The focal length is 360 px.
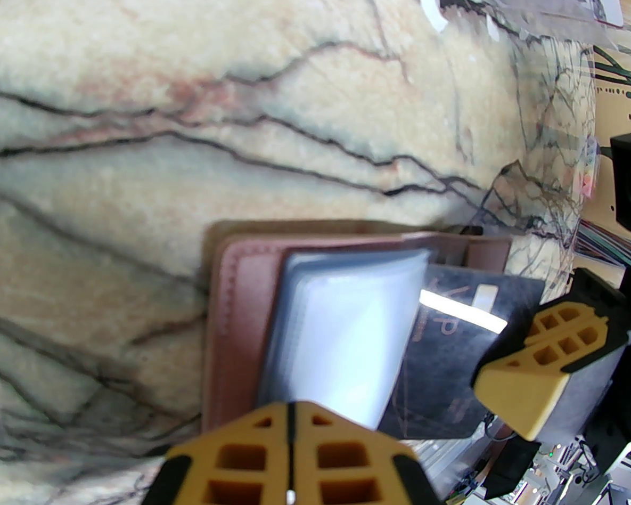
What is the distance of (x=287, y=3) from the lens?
64 mm

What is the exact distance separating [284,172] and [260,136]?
0.034 ft

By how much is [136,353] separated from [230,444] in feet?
0.10

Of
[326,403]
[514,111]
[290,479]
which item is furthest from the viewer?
[514,111]

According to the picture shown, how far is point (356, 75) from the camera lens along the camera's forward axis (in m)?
0.08

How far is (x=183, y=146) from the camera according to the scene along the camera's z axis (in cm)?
6.3

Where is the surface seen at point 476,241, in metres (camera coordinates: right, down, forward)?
(0.067, -0.004, 0.136)

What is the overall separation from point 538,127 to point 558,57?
10.4 centimetres

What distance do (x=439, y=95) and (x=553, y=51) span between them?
0.667 ft

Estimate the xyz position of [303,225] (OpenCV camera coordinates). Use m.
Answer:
(-0.003, -0.007, 0.088)

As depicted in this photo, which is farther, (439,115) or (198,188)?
(439,115)

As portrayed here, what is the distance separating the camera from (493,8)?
0.393 feet

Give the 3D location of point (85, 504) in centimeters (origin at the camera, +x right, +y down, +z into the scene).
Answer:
(-6.9, 8.0, 6.9)

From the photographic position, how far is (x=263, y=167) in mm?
75

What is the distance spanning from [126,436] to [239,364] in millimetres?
38

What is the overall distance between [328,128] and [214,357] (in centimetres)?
6.1

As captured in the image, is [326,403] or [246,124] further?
[326,403]

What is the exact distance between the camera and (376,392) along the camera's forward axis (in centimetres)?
11.8

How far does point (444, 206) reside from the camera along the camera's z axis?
12.9 cm

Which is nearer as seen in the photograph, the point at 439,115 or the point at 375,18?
the point at 375,18

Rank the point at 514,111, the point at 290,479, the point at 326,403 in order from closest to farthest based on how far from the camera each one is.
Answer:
the point at 290,479, the point at 326,403, the point at 514,111

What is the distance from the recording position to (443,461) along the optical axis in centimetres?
32.5

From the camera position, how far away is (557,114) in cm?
22.3
